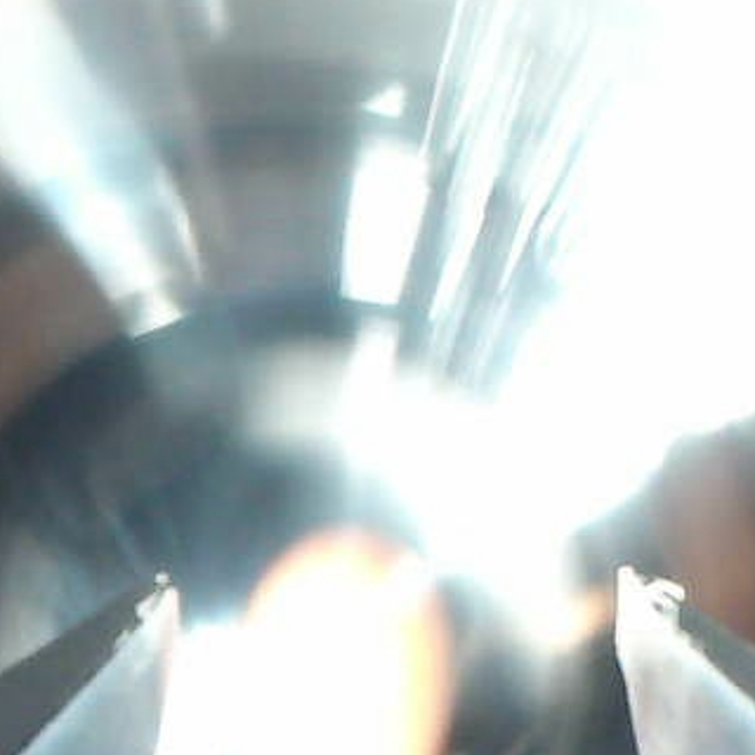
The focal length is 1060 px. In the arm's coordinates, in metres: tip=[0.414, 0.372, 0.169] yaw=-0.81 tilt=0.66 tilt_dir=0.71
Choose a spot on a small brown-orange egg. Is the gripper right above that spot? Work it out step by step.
Small brown-orange egg: at (343, 680)
Where the gripper would land: (391, 653)
Error right in the image ≈ -0.011 m
Error up in the image ≈ -0.006 m
Image right, in the arm's axes = (cos(yaw), sin(yaw)) = (cos(-0.81), sin(-0.81)) = (0.689, -0.724)
Image up, in the arm's axes = (-sin(yaw), cos(yaw)) = (0.724, 0.689)
Move = error right × image right + error up × image up = -0.011 × (0.689, -0.724) + (-0.006) × (0.724, 0.689) = (-0.012, 0.004) m
Goal = tip + move = (0.414, 0.372) + (-0.012, 0.004) = (0.402, 0.376) m
Length of the move = √((-0.012)² + 0.004²) = 0.013 m
Lined up (within 0.02 m)? 0.013 < 0.02, so yes
